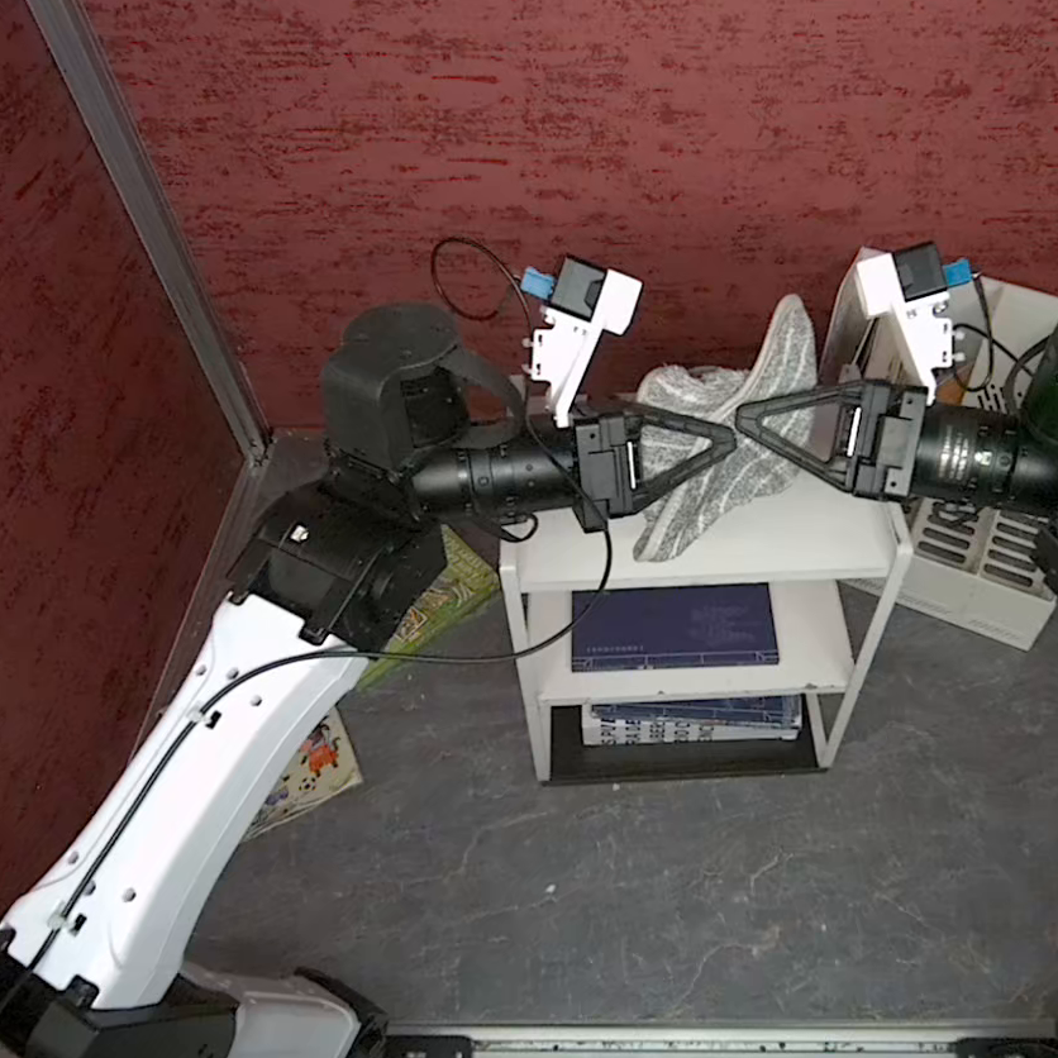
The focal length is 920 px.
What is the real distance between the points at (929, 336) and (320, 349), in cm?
86.9
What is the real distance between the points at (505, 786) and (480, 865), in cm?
8.1
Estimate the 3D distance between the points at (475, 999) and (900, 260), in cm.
69.6
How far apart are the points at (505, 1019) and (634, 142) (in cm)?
84.4
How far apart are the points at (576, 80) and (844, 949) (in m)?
0.859
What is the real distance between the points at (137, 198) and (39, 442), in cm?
29.8
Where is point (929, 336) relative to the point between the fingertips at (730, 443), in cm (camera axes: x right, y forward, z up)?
11.4, -2.0, 6.1
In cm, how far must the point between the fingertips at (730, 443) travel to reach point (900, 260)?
14.2
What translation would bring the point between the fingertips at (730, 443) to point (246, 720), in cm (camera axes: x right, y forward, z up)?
-23.4, -13.3, -13.8
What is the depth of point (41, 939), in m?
0.388
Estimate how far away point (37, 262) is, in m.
0.837
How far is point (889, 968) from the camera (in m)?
0.819
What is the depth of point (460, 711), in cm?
97.6
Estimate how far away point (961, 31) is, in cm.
86.6
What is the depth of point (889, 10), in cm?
84.5
